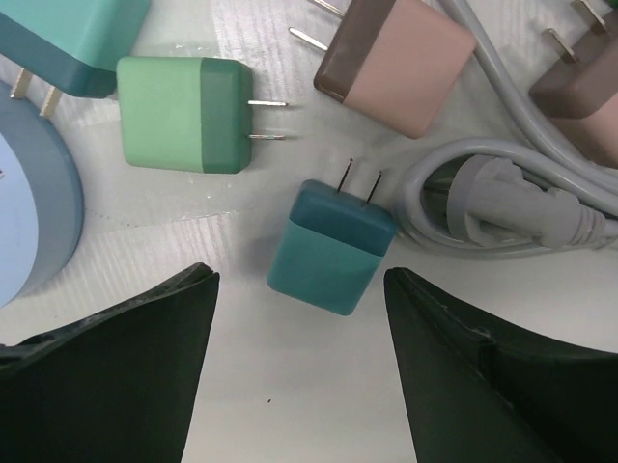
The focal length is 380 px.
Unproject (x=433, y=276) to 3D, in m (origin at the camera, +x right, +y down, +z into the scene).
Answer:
(0.060, 0.023, 0.180)

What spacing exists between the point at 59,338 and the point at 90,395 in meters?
0.012

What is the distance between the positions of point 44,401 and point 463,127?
16.2cm

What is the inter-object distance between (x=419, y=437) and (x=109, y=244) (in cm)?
15.4

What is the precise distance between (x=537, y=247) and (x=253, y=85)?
5.09 inches

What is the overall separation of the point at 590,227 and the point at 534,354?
94 millimetres

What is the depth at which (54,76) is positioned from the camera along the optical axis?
0.133 metres

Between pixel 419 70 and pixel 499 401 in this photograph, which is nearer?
pixel 499 401

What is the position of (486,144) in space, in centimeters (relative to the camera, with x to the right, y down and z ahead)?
(6.4, -3.0, 13.4)

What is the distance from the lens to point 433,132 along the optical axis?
16.0cm

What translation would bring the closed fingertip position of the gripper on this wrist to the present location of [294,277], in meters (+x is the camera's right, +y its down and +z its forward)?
(-0.003, 0.001, 0.005)

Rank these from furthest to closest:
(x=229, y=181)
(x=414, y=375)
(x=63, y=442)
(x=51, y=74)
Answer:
(x=229, y=181), (x=51, y=74), (x=414, y=375), (x=63, y=442)

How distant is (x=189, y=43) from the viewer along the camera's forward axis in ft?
0.500

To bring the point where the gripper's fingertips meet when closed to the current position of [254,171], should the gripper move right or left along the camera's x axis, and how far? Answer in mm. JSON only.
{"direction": "left", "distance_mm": 21}

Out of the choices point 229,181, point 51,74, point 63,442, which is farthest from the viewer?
point 229,181

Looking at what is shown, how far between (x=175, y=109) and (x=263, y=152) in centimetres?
4.2

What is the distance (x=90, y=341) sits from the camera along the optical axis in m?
0.072

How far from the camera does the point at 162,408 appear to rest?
0.095 m

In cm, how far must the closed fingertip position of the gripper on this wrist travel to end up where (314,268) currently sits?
0.7

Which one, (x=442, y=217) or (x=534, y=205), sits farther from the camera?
(x=442, y=217)

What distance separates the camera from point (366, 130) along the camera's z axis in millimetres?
161

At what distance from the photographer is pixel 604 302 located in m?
0.182

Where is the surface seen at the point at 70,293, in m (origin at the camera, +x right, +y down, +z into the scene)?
(-0.118, 0.033, 0.188)

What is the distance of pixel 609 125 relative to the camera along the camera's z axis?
134 millimetres

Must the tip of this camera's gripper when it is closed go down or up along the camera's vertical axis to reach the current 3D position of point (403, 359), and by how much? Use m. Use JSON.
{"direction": "down", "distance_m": 0.024}

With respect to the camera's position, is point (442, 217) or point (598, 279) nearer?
point (442, 217)

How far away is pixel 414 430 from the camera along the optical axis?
0.113 metres
